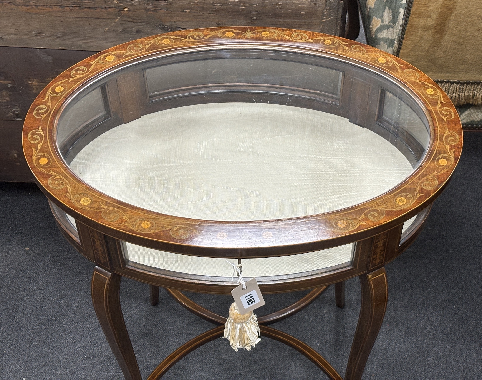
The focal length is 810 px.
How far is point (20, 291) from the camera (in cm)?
149.4
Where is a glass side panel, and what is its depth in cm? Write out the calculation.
Location: (247, 264)
Opposite edges: (126, 258), (350, 262)
Size in pixels = √((350 - 126)² + (262 - 258)²) = 224 px
Real size ≈ 28.3 cm
Distance = focal length × real size / size in pixels = 810 × 28.3 / 224 = 102.3 cm
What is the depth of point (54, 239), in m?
1.608
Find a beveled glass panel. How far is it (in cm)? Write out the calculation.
Location: (242, 135)
Opposite edges: (57, 135), (427, 135)
Size in pixels = 427 - 57 = 370 px
Real size ≈ 54.4 cm
Distance = focal length × real size / size in pixels = 810 × 54.4 / 370 = 119.1 cm
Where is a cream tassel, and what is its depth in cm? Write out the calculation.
Location: (241, 329)
Opposite edges: (232, 303), (249, 350)
Size in pixels = √((249 - 232)² + (350 - 303)²) = 50 px
Real size ≈ 6.4 cm
Distance = focal length × real size / size in pixels = 810 × 6.4 / 50 = 103.7 cm
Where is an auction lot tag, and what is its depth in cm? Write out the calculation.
Location: (247, 297)
Opposite edges: (240, 313), (255, 278)
Size in pixels = √((255 - 240)² + (313 - 278)²) = 38 px
Real size ≈ 4.5 cm
Distance = focal length × real size / size in pixels = 810 × 4.5 / 38 = 95.9 cm
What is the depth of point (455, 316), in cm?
144.2
